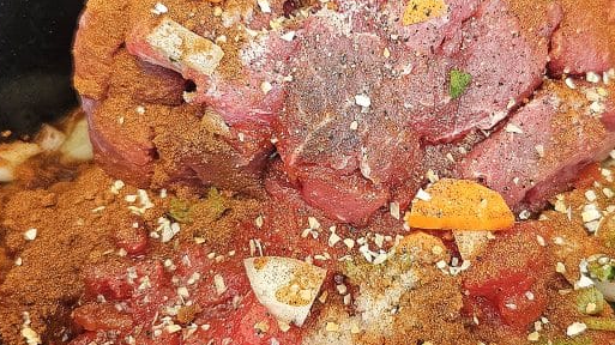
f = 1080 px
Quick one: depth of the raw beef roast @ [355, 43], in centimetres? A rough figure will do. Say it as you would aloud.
Twenty-nine centimetres.
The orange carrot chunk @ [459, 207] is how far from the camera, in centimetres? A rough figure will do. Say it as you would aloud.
Twenty-nine centimetres.
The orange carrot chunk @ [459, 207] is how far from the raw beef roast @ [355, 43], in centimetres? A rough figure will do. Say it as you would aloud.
Five centimetres.
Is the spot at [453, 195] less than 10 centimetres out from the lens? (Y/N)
N.
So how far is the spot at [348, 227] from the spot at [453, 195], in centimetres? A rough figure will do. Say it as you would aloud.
Three centimetres.
